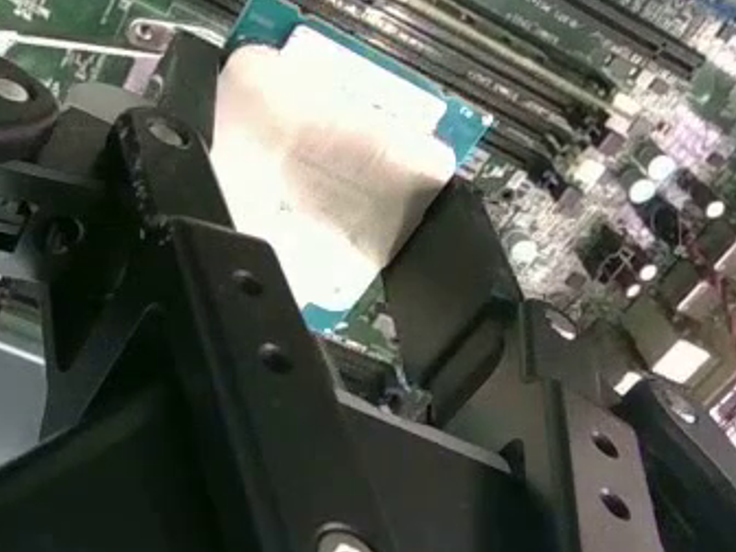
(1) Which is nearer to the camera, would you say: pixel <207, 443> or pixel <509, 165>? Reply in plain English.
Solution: It's pixel <207, 443>.
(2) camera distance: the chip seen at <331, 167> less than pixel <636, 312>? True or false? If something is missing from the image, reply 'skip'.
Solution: True
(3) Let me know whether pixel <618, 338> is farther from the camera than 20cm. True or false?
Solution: True
